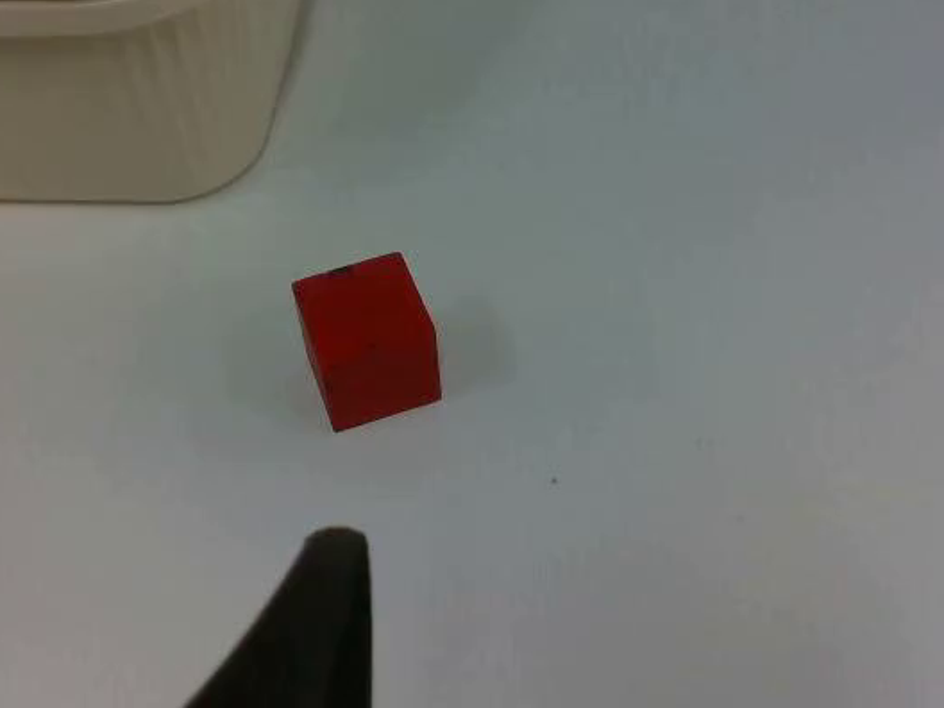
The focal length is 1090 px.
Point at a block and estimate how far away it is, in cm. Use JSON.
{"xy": [367, 338], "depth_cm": 41.6}
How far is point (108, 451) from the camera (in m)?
0.460
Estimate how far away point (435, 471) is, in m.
0.444
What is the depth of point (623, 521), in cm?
42.3
